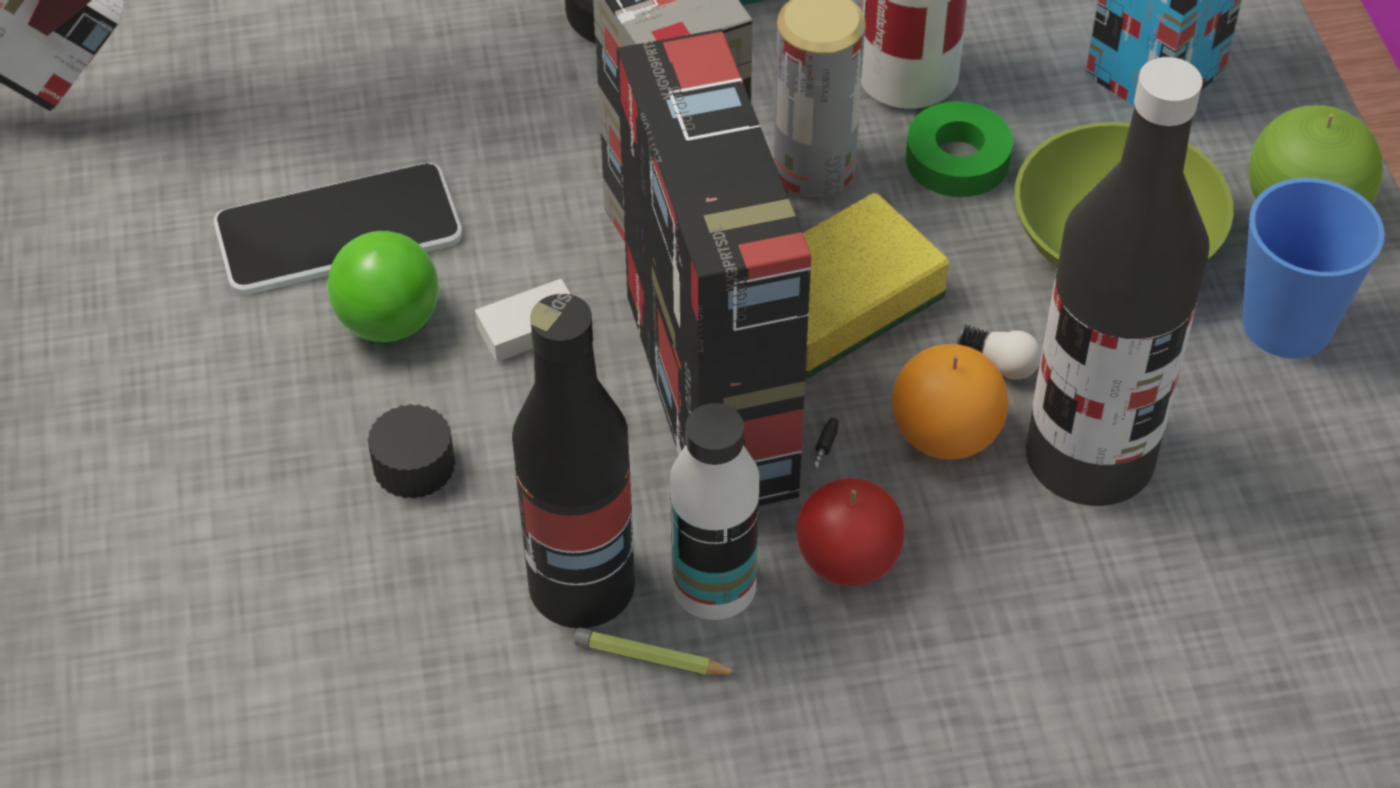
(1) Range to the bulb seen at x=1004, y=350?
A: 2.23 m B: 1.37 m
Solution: B
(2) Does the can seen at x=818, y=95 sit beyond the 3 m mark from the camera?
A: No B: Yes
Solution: A
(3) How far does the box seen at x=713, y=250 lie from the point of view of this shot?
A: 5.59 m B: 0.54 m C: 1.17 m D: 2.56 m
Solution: C
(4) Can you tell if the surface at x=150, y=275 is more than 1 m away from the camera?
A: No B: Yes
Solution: B
